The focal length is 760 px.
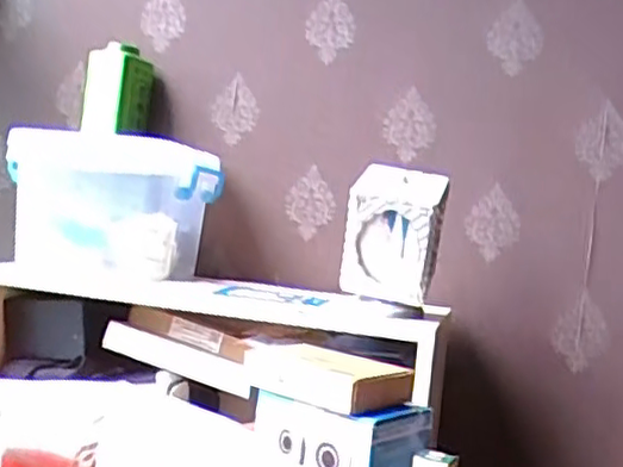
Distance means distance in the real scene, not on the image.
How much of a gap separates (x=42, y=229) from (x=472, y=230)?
59.8 centimetres

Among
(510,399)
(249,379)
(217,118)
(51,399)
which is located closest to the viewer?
(51,399)

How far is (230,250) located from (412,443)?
2.107 ft

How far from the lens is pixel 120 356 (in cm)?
102.0

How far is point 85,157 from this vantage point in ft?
3.343

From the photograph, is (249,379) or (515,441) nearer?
(249,379)

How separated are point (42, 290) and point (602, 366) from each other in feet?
2.529

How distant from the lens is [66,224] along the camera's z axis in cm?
100.6

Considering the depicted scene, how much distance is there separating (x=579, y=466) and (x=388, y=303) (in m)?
0.414

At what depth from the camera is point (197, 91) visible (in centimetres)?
119.6

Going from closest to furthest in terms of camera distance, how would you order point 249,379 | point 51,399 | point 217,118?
point 51,399, point 249,379, point 217,118

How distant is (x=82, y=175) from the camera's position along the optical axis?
1.011 meters

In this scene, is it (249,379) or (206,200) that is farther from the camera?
(206,200)

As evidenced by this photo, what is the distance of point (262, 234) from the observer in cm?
119.8

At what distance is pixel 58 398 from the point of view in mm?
636

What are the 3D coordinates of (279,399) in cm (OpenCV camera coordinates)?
(-2.7, 14.1, 64.3)

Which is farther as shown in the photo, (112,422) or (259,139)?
(259,139)

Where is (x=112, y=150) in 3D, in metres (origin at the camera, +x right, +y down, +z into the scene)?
(-0.266, -0.111, 1.021)

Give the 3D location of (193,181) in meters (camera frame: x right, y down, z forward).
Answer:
(-0.161, -0.071, 1.043)

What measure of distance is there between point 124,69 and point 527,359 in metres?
0.715

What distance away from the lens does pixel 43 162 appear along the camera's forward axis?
1.014 m

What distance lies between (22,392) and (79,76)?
2.269 ft

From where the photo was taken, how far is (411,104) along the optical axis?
3.649 ft
